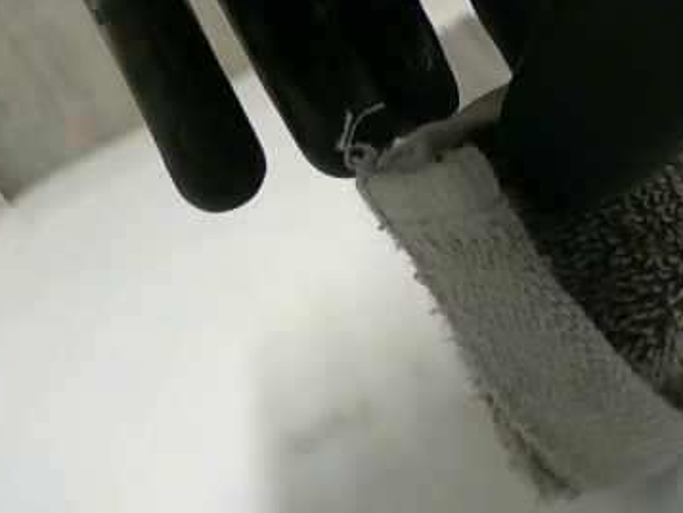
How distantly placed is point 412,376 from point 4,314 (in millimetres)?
314

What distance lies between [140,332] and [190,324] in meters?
0.030

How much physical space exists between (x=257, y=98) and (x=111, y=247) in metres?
0.213

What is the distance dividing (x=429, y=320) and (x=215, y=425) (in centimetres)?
7.8

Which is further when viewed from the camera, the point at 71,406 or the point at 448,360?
the point at 71,406

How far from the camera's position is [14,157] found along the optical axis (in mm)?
748

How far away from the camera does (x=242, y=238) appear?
1.231ft

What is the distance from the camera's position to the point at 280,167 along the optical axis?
1.432 ft

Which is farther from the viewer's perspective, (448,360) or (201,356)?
(201,356)

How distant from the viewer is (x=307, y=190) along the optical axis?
38.8 cm

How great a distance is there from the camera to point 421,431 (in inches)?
8.09

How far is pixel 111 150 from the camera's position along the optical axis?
0.725 m

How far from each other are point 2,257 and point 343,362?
40.7cm

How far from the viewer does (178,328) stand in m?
0.327

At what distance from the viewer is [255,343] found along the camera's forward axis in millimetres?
286

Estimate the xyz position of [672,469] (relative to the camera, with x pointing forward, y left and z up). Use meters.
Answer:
(0.158, -0.071, -0.046)

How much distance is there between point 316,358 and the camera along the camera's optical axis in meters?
0.259

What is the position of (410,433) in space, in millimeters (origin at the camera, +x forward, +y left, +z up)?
(208, -19, -48)

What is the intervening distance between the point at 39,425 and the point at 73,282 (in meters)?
0.139

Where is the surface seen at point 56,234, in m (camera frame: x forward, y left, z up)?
(0.553, 0.197, 0.017)
